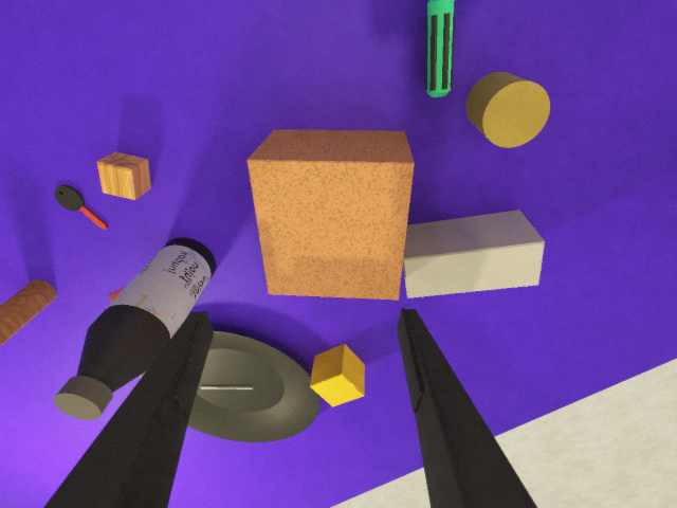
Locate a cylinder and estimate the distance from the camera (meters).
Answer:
(508, 108), 0.216 meters

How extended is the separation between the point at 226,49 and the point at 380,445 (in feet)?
1.812

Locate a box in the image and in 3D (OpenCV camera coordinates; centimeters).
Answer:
(332, 211), at (-0.4, -2.9, 23.3)

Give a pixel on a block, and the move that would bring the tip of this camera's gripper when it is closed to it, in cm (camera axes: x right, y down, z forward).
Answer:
(472, 254), offset (11.7, -2.6, 13.3)

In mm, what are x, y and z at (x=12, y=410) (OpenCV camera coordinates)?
(-539, 258, 569)

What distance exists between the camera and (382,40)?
24.2cm

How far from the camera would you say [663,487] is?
5.619ft

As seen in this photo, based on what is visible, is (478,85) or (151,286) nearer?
(478,85)

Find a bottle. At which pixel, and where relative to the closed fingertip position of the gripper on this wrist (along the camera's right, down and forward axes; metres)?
[136,326], offset (-0.136, 0.027, 0.119)

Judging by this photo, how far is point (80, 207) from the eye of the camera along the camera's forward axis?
0.335 meters

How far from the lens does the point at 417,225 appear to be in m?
0.315

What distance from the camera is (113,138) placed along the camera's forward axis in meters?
0.297

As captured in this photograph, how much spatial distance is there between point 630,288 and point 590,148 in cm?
16.3

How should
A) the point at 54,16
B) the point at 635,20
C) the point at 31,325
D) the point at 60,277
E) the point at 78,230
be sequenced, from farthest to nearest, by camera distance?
the point at 31,325
the point at 60,277
the point at 78,230
the point at 54,16
the point at 635,20

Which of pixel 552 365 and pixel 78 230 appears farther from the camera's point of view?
pixel 552 365

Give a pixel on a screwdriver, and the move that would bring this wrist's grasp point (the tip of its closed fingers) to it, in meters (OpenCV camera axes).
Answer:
(439, 47), offset (0.080, -0.162, 0.091)

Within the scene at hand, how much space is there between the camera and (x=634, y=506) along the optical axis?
6.048 ft

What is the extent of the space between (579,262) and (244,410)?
0.464 m

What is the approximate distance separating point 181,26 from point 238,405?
18.20 inches

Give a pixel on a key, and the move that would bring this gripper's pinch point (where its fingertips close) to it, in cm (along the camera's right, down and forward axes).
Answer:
(76, 203), offset (-24.0, -7.5, 19.7)

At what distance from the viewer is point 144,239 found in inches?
13.95

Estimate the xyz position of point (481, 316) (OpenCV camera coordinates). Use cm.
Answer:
(15.7, 6.9, 37.6)

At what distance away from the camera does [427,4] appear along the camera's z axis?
0.725 ft
